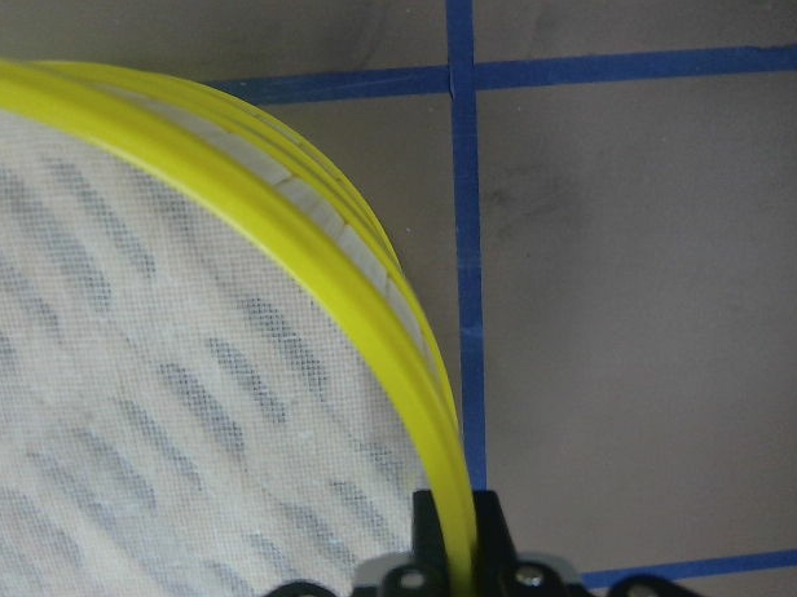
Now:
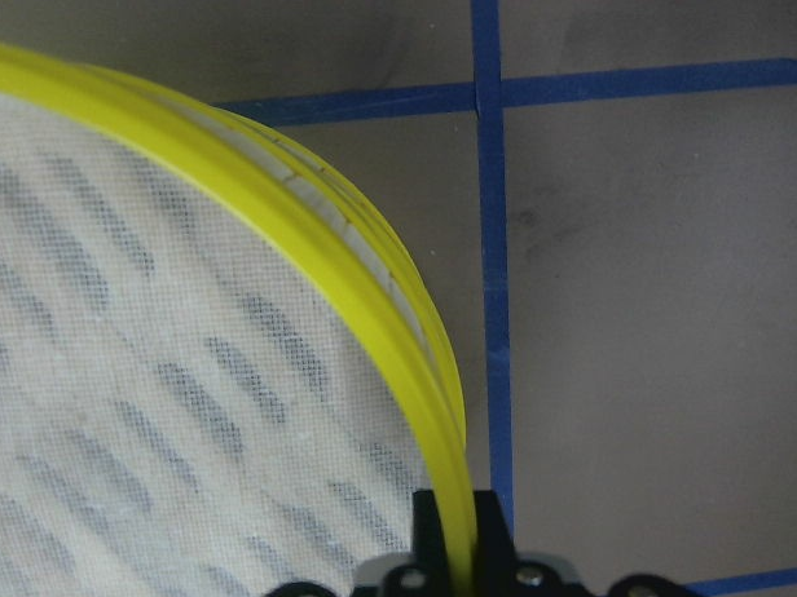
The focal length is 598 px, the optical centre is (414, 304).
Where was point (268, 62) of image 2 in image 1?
[252, 44]
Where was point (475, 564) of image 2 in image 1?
on the gripper
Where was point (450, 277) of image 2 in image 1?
[425, 253]
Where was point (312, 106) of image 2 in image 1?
[293, 86]
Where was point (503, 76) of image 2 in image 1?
[476, 60]
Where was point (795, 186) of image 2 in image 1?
[762, 172]
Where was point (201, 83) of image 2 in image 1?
[188, 62]
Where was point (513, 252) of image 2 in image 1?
[486, 231]
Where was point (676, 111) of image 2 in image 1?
[643, 97]
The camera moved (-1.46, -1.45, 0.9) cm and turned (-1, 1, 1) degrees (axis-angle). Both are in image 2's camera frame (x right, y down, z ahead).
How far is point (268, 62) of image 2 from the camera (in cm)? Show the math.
Same point in image 1: (252, 44)
Lens distortion: small
Without the rotation = (252, 44) rotated by (1, -1, -1) degrees = (235, 33)
Shift in x = 235 - 268 = -33 px
Pixels from centre = 235 - 414 = -179 px
Depth = (focal length * move right - pixels from centre * move ahead) / shift = (598 * (-1.46) - (-179) * 0.9) / (-33) = (-873.08 - (-161.1)) / (-33) = -711.98 / (-33) = 21.6 cm
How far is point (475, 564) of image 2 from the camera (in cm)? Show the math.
Same point in image 1: it moves with the camera, so can't triangulate
Depth ~ 12.9 cm
